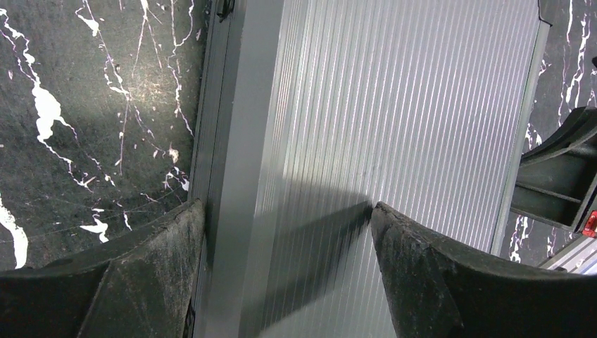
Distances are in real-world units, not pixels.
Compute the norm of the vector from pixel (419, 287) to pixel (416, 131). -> ~90 mm
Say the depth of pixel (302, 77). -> ~120 mm
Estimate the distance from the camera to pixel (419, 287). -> ~92 mm
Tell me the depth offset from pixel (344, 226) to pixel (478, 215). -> ~52 mm
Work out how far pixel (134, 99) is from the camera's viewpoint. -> ~180 mm
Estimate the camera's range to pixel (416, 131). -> ~157 mm
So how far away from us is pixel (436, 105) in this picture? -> ~161 mm
